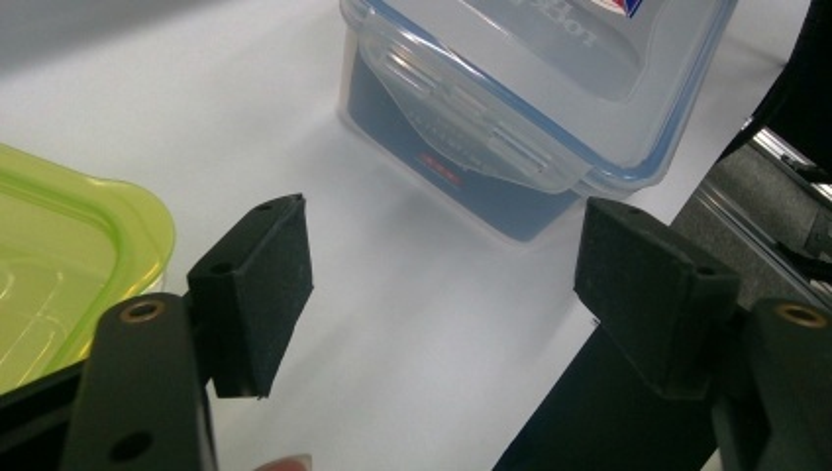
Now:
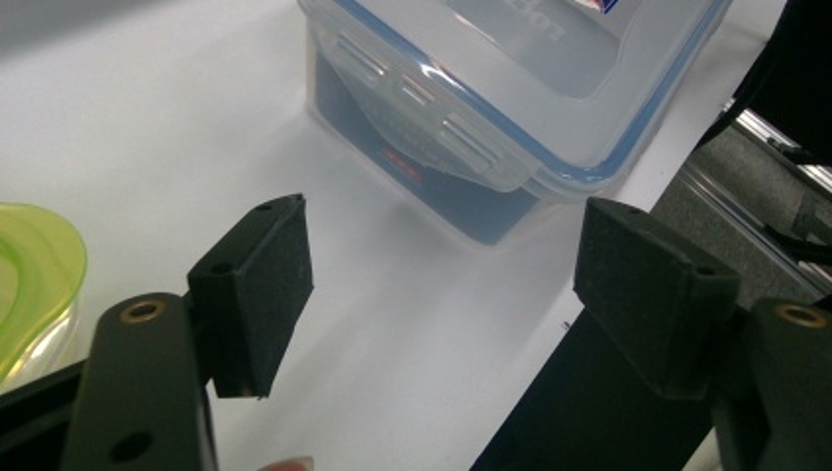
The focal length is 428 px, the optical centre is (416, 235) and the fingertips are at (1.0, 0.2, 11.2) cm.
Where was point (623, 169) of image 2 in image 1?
[660, 170]
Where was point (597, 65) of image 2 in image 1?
[627, 70]
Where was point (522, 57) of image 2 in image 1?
[565, 66]
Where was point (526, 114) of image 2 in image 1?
[572, 119]
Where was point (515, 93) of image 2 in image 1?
[559, 98]
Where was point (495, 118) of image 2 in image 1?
[543, 123]
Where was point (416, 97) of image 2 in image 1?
[467, 106]
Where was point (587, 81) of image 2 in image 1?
[621, 85]
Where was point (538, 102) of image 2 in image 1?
[582, 108]
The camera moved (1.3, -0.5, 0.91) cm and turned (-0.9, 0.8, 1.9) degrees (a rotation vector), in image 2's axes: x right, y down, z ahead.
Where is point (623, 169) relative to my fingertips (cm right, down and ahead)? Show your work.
Same point in image 1: (660, 170)
Lens distortion: small
With the camera's turn undone = (660, 170) rotated by (0.9, -0.8, -1.9) degrees = (650, 156)
Parallax in x = 650 - 623 = 27 px
Pixels from centre = 650 - 416 = 234 px
Depth = (focal length · move right - pixels from centre · move ahead) / parallax = (428 · 1.3 - 234 · 0.91) / 27 = (556.4 - 212.94) / 27 = 343.46 / 27 = 12.7 cm
Right of the camera = (x - centre x) · depth / focal length = (623 - 416) · 12.7 / 428 = 6.1 cm
Down from the camera = (y - centre y) · depth / focal length = (169 - 235) · 12.7 / 428 = -2.0 cm
Offset = (right, down, depth) - fingertips = (6.1, -2.0, 12.7) - (1.0, 0.2, 11.2) = (5.1, -2.2, 1.5) cm
Between the fingers? no
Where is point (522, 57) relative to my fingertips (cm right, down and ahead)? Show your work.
Same point in image 1: (565, 66)
Lens distortion: small
With the camera's turn undone = (565, 66) rotated by (0.9, -0.8, -1.9) degrees = (553, 54)
Parallax in x = 553 - 522 = 31 px
Pixels from centre = 553 - 416 = 137 px
Depth = (focal length · move right - pixels from centre · move ahead) / parallax = (428 · 1.3 - 137 · 0.91) / 31 = (556.4 - 124.67) / 31 = 431.73 / 31 = 13.9 cm
Right of the camera = (x - centre x) · depth / focal length = (522 - 416) · 13.9 / 428 = 3.4 cm
Down from the camera = (y - centre y) · depth / focal length = (57 - 235) · 13.9 / 428 = -5.8 cm
Offset = (right, down, depth) - fingertips = (3.4, -5.8, 13.9) - (1.0, 0.2, 11.2) = (2.4, -6.0, 2.7) cm
Between the fingers? no
